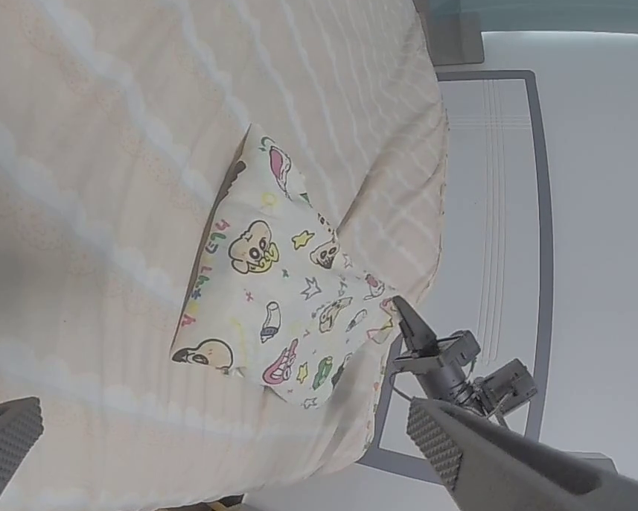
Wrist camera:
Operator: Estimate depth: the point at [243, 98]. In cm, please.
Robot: 29.9 cm
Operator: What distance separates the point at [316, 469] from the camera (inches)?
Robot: 25.3 in
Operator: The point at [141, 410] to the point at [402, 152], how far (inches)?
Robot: 29.1 in
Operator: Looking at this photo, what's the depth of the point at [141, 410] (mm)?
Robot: 227 mm
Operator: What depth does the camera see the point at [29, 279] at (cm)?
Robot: 14.6 cm
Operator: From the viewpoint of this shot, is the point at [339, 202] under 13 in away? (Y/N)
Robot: N
